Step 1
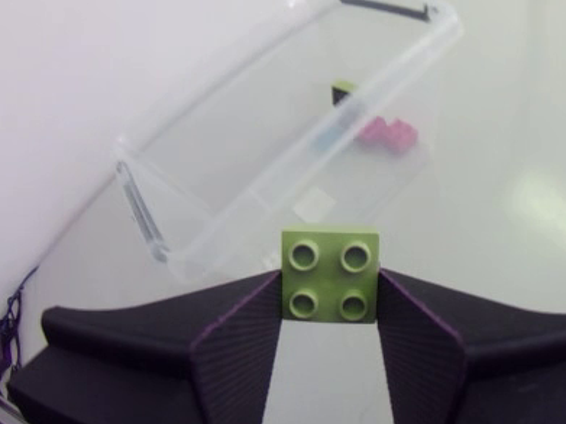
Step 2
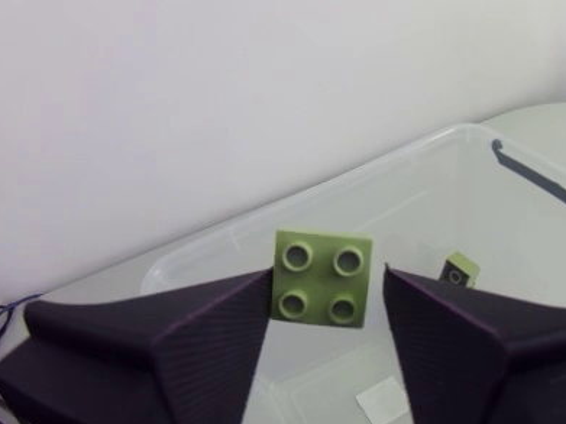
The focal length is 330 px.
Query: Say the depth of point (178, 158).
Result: 18.6 in
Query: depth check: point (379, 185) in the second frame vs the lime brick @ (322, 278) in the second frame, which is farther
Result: point (379, 185) in the second frame
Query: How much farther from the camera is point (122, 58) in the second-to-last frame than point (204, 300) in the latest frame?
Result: 15.8 in
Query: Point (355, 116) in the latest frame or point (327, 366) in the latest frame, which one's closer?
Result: point (327, 366) in the latest frame
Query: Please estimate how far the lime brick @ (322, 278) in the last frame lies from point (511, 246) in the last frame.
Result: 8.8 in
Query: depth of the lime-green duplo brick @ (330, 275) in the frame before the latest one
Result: 3.9 in
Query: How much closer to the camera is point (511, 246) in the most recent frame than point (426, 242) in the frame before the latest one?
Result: 2.6 in
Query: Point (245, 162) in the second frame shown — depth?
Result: 19.8 in
